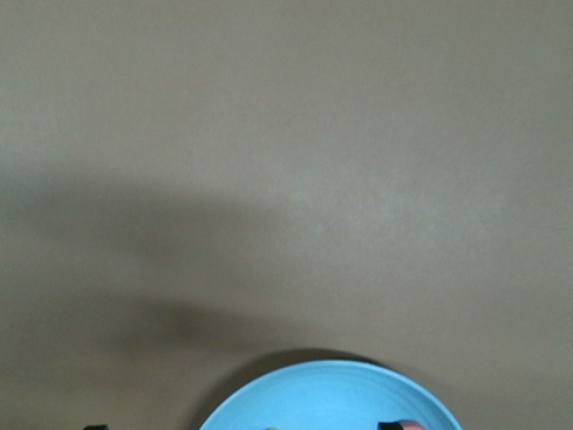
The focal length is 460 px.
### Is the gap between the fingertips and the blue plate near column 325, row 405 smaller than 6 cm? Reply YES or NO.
NO

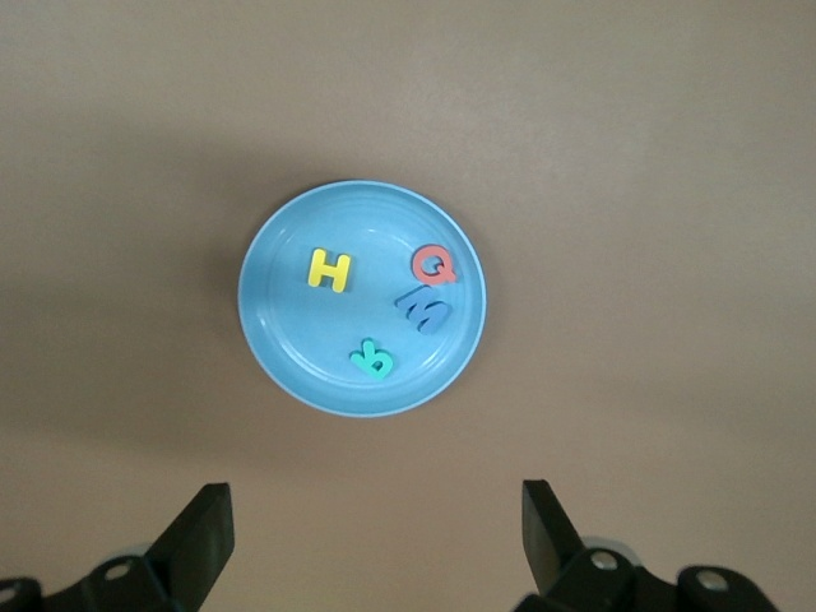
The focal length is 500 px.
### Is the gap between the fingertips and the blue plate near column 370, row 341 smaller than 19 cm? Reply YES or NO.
NO

